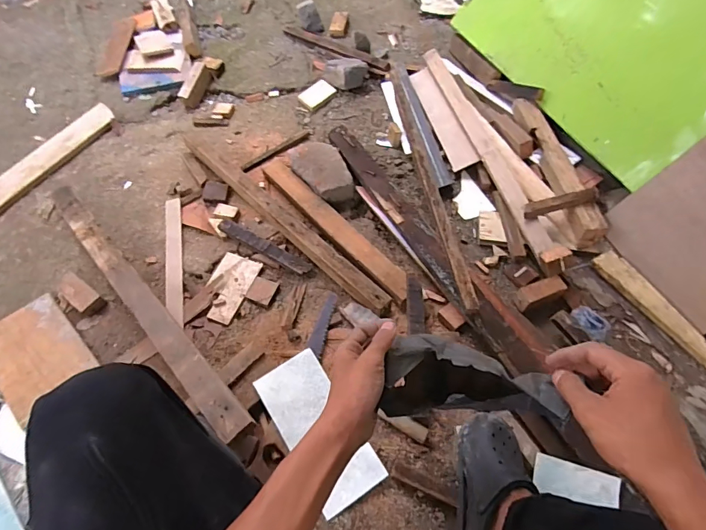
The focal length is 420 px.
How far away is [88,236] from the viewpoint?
1044 millimetres

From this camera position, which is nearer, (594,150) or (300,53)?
(594,150)

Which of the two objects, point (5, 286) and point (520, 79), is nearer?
point (5, 286)

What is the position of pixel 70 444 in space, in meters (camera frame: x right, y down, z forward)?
(-0.224, 0.142, 0.331)

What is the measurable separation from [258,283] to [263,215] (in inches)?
8.36

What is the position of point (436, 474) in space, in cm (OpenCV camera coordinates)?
(15.7, 39.5, 78.7)

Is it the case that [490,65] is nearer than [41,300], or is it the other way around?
[41,300]

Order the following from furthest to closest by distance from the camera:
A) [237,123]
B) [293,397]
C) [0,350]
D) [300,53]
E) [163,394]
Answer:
[300,53] → [237,123] → [0,350] → [293,397] → [163,394]

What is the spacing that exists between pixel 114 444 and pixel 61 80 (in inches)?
65.59

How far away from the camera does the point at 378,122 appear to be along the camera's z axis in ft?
4.400

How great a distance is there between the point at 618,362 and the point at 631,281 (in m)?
0.746

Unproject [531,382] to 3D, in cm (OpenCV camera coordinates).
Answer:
(18.6, 12.2, 43.4)

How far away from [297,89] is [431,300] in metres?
0.935

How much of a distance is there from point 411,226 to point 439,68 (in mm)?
625

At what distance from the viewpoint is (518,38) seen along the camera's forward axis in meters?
1.289

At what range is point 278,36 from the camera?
1674 millimetres

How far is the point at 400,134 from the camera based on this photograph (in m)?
1.256

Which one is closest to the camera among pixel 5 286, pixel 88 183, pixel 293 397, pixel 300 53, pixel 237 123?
pixel 293 397

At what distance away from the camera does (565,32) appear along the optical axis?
1.168 meters

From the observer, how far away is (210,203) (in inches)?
45.80

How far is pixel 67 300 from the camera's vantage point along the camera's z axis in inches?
39.28

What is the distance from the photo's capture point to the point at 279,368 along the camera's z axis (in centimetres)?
85.6

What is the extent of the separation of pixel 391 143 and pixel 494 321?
0.659 meters
